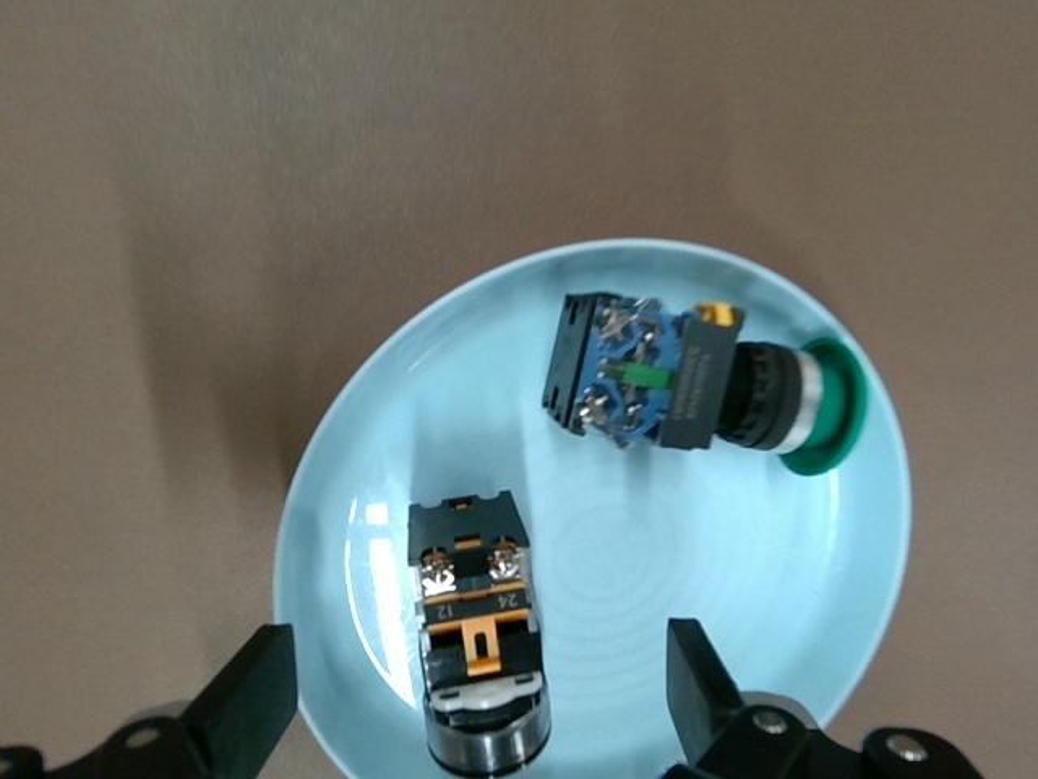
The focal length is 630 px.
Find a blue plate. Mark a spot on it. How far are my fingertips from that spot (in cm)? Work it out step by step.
Where the fingertips would meet: at (484, 634), depth: about 16.4 cm
Blue plate: at (646, 534), depth: about 19.6 cm
Ahead = object depth - fingertip depth = 19.6 - 16.4 = 3.2 cm
Right of the fingertips: about 4.8 cm
Down from the fingertips: about -1.9 cm
Distance = sqrt(ahead^2 + right^2 + down^2) = sqrt(3.2^2 + 4.8^2 + (-1.9)^2) = 6.1 cm
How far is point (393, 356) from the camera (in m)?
0.155
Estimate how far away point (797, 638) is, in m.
0.213
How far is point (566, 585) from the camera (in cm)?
19.4
